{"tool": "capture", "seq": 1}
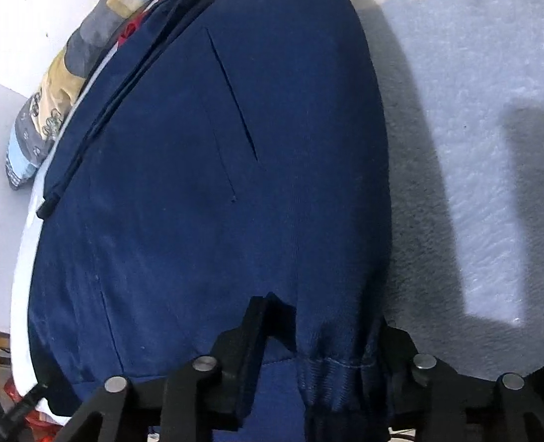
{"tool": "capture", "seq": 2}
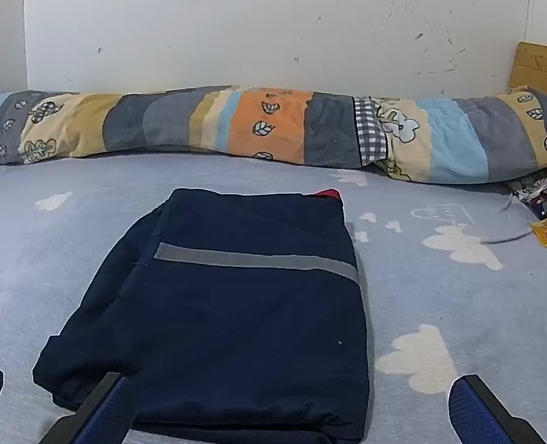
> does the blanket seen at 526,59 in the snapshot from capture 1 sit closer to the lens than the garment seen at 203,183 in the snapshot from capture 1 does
yes
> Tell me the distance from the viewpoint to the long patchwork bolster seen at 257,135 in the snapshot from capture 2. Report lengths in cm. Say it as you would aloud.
seventy-nine centimetres
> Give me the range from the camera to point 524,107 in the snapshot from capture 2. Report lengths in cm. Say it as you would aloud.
seventy-one centimetres
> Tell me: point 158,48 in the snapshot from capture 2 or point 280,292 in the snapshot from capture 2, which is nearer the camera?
point 280,292 in the snapshot from capture 2
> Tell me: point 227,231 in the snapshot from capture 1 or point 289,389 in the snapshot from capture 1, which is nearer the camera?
point 289,389 in the snapshot from capture 1
